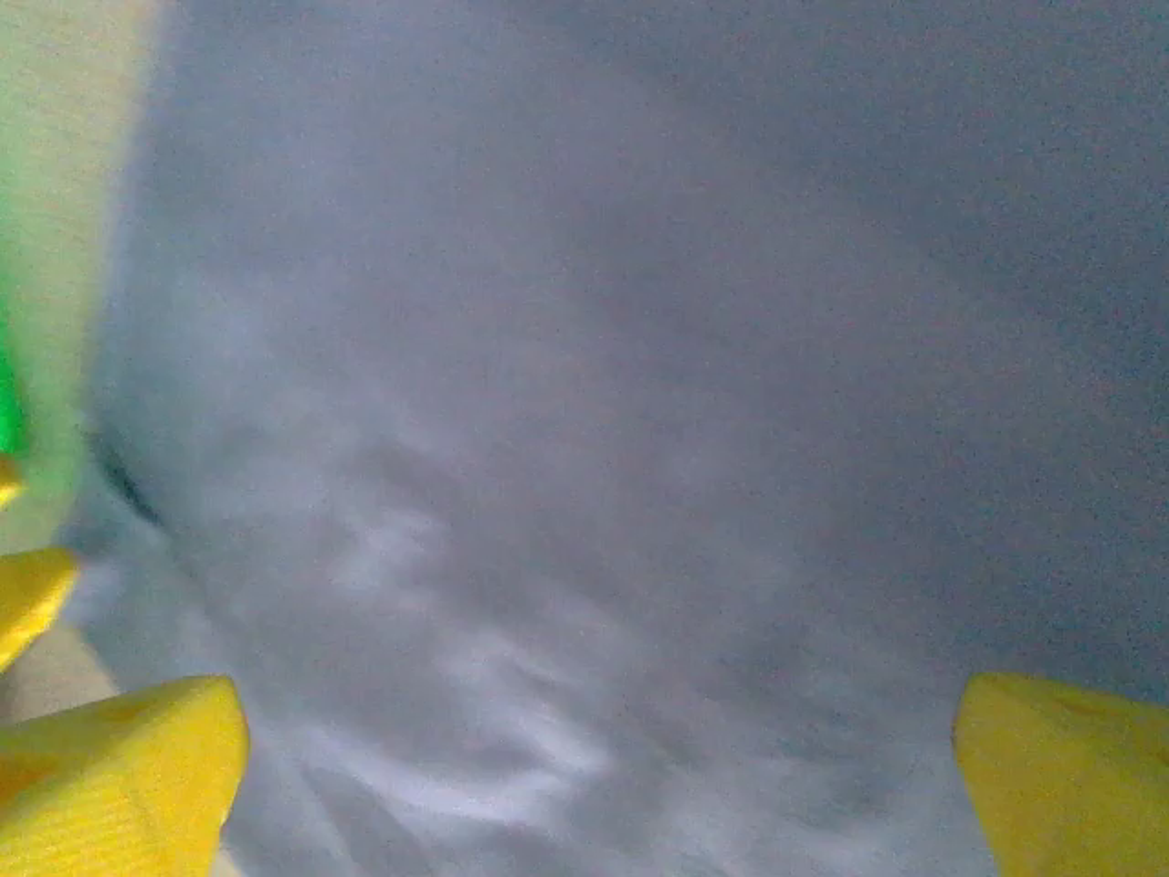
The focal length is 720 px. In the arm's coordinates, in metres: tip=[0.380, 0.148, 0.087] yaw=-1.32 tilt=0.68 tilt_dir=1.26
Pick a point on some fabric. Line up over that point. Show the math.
Fabric: at (594, 488)
Spot straight below the gripper: (791, 572)
Error right in the image: about -0.050 m
Error up in the image: about 0.014 m
Image right, in the arm's axes = (cos(yaw), sin(yaw)) = (cos(-1.32), sin(-1.32)) = (0.248, -0.969)
Image up, in the arm's axes = (-sin(yaw), cos(yaw)) = (0.969, 0.248)
Move = error right * image right + error up * image up = -0.050 * (0.248, -0.969) + 0.014 * (0.969, 0.248) = (0.001, 0.052) m
Target = tip + move = (0.380, 0.148) + (0.001, 0.052) = (0.381, 0.200) m
Distance to move = sqrt(0.001^2 + 0.052^2) = 0.052 m
Lined up already (within 0.02 m)? 0.052 >= 0.02, so no
